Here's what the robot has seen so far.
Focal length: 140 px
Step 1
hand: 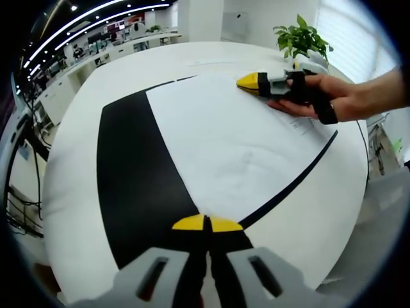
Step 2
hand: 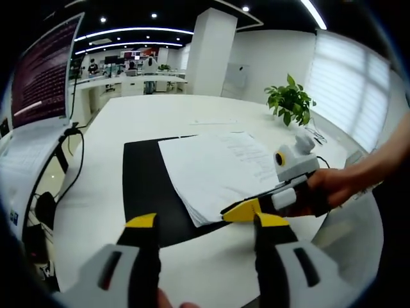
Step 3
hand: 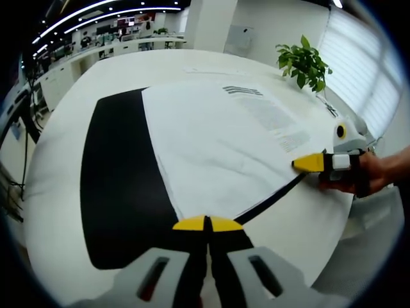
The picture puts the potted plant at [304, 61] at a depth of 49.6 cm.
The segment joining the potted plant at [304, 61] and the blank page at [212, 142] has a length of 84.7 cm.
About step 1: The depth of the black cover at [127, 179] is 14.1 cm.
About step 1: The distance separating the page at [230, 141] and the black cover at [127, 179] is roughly 13.9 cm.
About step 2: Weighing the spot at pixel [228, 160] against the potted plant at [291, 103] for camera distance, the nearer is the spot at pixel [228, 160].
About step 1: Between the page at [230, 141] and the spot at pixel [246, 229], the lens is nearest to the spot at pixel [246, 229].
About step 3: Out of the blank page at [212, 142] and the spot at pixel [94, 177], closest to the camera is the spot at pixel [94, 177].
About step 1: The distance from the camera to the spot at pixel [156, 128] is 19.0 cm.
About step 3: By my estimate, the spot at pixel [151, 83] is 28.7 cm from the camera.
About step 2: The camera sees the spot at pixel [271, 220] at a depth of 8.8 cm.
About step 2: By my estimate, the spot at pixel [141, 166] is 30.3 cm from the camera.
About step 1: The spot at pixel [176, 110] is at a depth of 21.2 cm.
